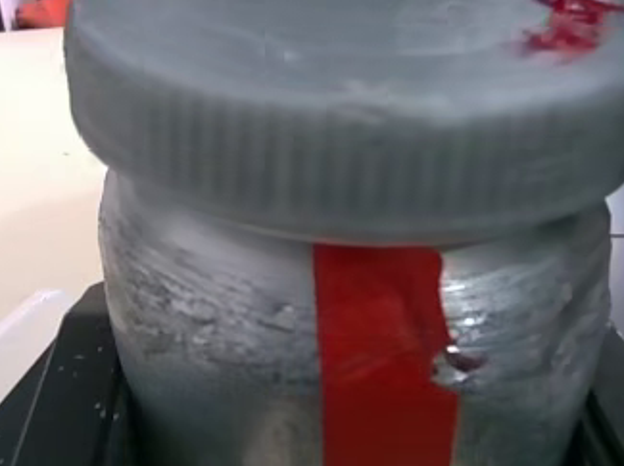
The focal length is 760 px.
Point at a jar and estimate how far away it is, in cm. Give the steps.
Pixel: (360, 434)
Edge pixels: (112, 317), (607, 317)
Size in pixels = 607 − 112 = 495 px
True size ≈ 4.2 cm
Distance = focal length × true size / size in pixels = 760 × 4.2 / 495 = 6.4 cm
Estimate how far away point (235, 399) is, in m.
0.06
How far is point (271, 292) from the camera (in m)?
0.06
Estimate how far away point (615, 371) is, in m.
0.07
